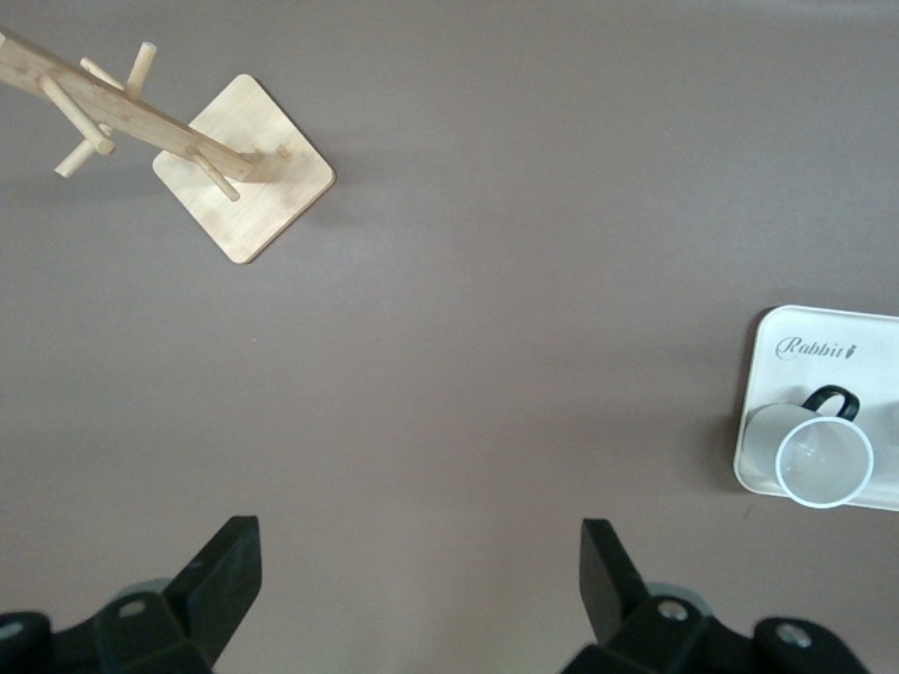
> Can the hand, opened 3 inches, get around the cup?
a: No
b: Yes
a
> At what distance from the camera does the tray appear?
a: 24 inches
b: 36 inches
a
